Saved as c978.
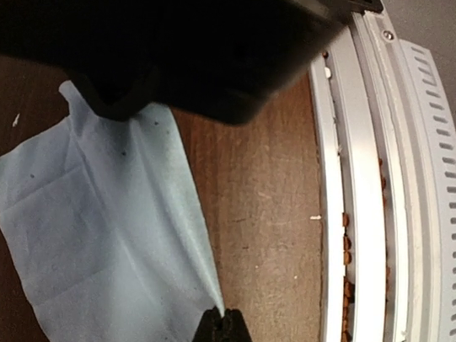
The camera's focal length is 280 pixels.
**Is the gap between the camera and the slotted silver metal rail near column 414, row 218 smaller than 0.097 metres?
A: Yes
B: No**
B

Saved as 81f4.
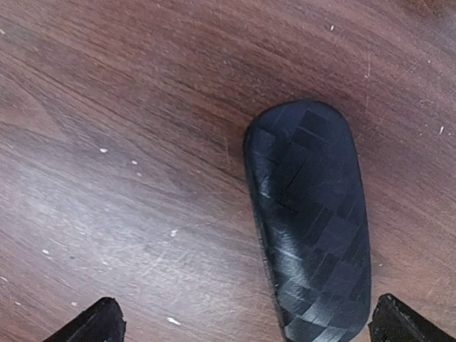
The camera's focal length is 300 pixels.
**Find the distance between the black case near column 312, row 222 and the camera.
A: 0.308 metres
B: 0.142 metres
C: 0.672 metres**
B

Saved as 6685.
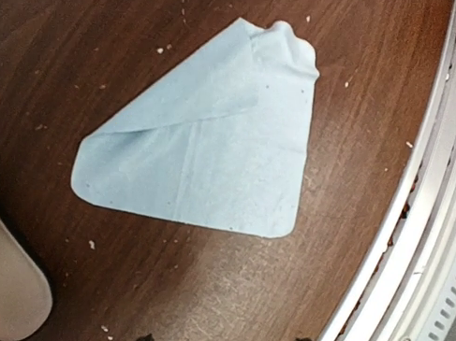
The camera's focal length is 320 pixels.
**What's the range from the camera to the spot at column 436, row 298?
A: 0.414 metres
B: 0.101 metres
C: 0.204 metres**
C

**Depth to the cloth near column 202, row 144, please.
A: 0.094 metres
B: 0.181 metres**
B

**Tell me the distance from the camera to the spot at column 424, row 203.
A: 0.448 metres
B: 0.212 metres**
B

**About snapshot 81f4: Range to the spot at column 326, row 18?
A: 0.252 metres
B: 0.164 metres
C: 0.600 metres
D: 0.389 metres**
B

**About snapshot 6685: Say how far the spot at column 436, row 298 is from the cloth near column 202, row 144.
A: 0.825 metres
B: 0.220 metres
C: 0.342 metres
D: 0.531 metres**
B

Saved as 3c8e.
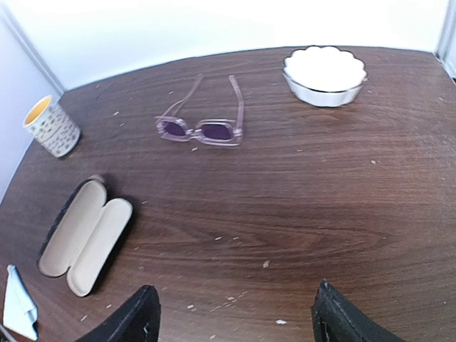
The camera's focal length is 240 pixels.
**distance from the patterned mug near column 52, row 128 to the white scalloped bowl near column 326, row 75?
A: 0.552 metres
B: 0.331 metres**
A

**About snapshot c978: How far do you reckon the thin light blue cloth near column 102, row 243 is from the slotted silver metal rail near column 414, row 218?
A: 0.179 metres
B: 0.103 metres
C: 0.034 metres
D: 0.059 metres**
A

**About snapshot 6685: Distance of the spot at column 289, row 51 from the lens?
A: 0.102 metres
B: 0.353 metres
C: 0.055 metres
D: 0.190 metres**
D

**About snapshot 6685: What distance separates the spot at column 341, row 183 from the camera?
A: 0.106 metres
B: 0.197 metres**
B

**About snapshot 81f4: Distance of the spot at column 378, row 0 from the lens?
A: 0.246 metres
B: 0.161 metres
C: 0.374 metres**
B

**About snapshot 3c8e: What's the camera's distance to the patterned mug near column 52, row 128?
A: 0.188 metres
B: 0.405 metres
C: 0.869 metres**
B

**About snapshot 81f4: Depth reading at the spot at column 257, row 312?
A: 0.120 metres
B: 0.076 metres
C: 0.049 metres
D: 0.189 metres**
D

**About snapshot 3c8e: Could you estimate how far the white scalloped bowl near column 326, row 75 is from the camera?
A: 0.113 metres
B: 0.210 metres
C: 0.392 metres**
C

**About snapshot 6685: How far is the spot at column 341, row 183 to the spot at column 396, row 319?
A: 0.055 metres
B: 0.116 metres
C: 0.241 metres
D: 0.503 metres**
B

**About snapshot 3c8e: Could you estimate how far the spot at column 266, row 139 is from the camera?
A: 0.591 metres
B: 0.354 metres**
B

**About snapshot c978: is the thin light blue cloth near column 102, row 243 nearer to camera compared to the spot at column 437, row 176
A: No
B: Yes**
B

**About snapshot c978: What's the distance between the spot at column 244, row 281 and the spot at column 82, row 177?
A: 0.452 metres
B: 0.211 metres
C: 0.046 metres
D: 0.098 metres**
D

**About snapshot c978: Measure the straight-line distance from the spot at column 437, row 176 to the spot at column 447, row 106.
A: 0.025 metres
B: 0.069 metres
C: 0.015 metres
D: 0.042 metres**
B

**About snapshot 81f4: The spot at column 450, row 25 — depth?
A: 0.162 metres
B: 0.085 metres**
A

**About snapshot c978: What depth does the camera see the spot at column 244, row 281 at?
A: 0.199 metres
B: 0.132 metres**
B

